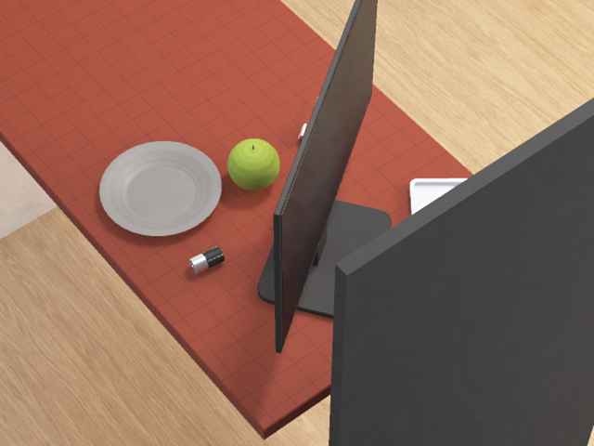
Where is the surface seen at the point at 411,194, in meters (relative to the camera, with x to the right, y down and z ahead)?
(0.184, -0.046, 2.460)

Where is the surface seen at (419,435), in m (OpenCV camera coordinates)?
(0.169, 0.293, 2.113)

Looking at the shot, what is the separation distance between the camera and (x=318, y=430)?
3075 mm

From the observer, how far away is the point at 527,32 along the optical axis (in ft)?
12.338

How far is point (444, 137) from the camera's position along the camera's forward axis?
11.647ft

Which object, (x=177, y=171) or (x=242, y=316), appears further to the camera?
(x=177, y=171)

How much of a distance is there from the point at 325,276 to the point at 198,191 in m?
0.266

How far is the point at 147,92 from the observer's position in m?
2.611

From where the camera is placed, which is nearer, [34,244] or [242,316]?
[242,316]

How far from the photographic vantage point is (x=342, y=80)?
2141mm

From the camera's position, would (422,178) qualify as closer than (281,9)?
Yes

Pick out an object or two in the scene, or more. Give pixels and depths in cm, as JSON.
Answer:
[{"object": "plate", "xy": [160, 188], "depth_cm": 247.8}]

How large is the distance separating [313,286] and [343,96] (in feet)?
1.071

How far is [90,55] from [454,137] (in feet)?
3.769

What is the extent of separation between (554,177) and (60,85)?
1.072m

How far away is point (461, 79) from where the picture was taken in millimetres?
3663

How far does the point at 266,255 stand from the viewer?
240.0 cm

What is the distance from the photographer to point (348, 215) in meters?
2.437
